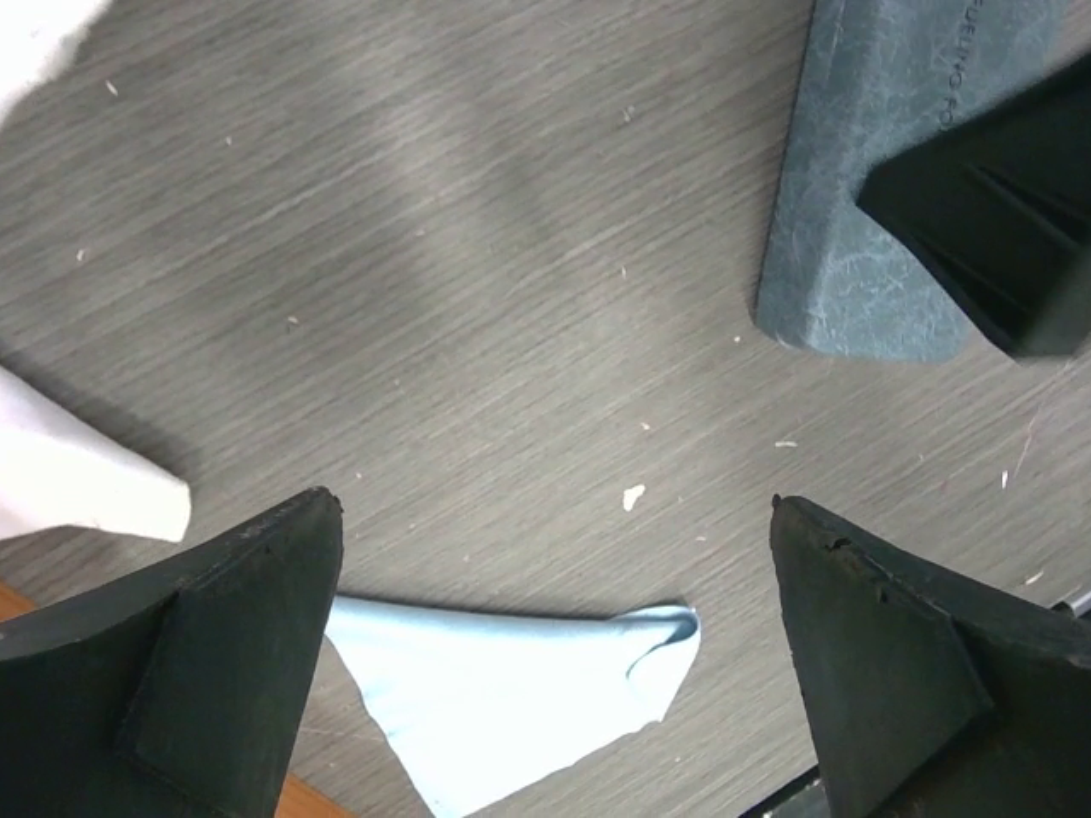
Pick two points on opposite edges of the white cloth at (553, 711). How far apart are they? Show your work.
True size ≈ 12.1 cm
Opposite edges: (365, 706), (663, 715)
Size in pixels = √((663 - 365)² + (715 - 706)²) = 298 px
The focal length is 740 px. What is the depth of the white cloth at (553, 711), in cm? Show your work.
Distance from the camera = focal length · true size / size in pixels = 740 · 12.1 / 298 = 30.0 cm
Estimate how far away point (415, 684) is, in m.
0.265
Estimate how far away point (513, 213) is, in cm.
22.2
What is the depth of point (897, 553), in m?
0.106
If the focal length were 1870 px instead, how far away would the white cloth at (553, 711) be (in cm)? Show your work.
Distance from the camera = focal length · true size / size in pixels = 1870 · 12.1 / 298 = 75.9 cm
